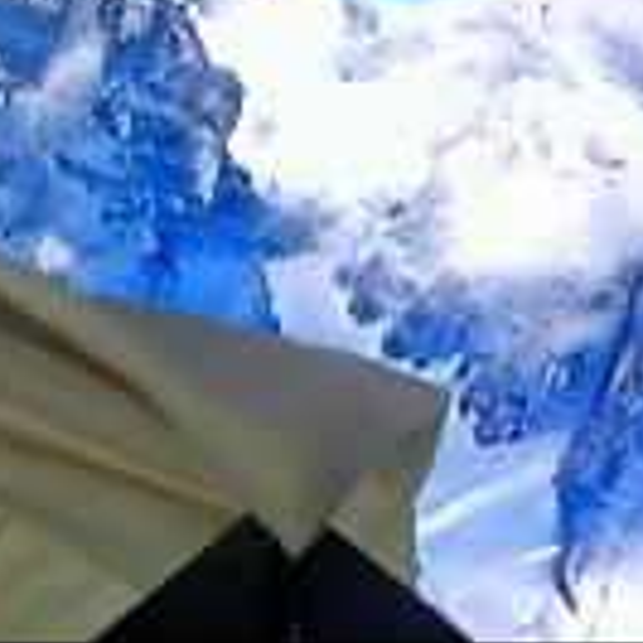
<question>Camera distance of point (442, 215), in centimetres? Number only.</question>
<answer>35.9</answer>
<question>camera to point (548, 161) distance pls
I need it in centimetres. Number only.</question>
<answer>36.2</answer>
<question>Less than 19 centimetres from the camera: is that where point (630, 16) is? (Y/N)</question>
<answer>N</answer>
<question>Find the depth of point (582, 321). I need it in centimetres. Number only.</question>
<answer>36.2</answer>
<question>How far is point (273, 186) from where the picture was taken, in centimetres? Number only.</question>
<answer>35.5</answer>
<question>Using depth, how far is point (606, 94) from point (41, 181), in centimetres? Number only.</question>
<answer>18.3</answer>
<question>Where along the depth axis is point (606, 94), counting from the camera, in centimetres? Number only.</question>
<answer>36.4</answer>
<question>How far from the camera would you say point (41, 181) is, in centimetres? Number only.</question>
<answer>34.7</answer>
